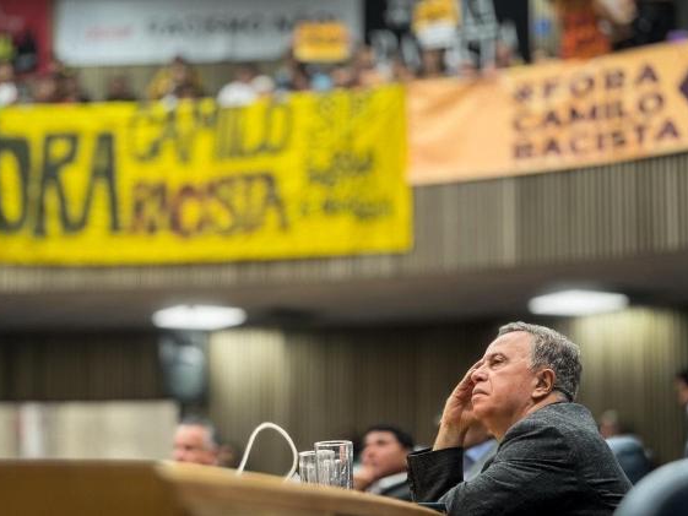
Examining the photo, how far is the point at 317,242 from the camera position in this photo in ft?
35.5

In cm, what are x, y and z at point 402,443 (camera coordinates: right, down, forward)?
(29, 90, 675)

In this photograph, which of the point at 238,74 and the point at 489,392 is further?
the point at 238,74

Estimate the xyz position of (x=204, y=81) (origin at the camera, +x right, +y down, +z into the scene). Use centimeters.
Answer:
(-138, -175, 1369)

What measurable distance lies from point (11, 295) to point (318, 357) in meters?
3.46

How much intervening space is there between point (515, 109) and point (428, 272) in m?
1.41

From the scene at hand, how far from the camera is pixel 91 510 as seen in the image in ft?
5.88

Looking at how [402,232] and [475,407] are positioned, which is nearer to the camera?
[475,407]

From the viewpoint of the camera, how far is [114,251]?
37.1 feet

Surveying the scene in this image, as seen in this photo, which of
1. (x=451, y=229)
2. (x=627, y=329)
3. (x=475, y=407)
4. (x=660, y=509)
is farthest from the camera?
(x=627, y=329)

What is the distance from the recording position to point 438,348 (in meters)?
13.7

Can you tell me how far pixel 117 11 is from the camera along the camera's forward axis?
14009mm

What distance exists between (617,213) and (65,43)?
22.1 feet

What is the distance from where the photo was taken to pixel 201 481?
172 cm

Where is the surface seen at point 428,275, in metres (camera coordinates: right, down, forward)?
(0.65, 0.13, 10.64)

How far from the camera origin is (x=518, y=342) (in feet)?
11.7

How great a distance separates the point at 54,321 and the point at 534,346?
10726 millimetres

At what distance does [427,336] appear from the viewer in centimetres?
1374

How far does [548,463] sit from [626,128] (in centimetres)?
679

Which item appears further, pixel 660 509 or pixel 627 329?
pixel 627 329

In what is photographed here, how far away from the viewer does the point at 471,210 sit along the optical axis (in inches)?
408

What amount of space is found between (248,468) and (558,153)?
531 centimetres

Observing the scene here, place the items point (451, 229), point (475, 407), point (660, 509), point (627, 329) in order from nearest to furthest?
point (660, 509)
point (475, 407)
point (451, 229)
point (627, 329)
